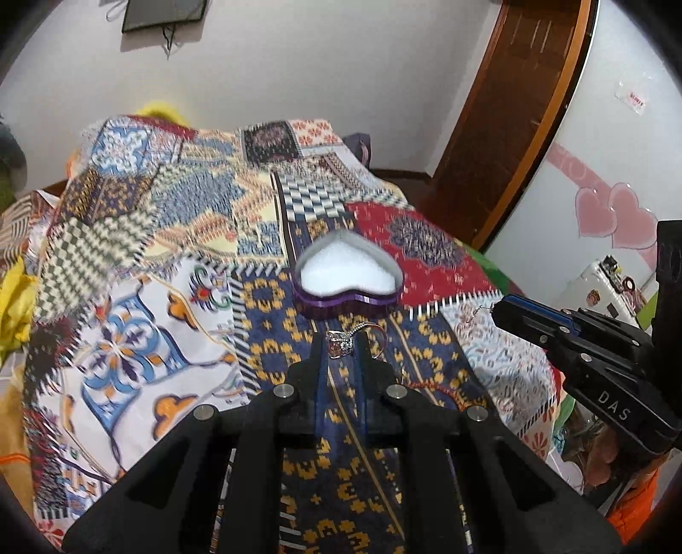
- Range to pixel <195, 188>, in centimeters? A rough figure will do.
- 31 cm.
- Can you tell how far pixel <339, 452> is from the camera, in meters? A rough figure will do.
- 0.14 m.
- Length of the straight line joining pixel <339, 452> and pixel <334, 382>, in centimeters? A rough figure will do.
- 6 cm.
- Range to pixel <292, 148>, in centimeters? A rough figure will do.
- 62 cm.
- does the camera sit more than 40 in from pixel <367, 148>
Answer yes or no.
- Yes.
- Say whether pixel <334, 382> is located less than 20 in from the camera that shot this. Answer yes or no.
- Yes.
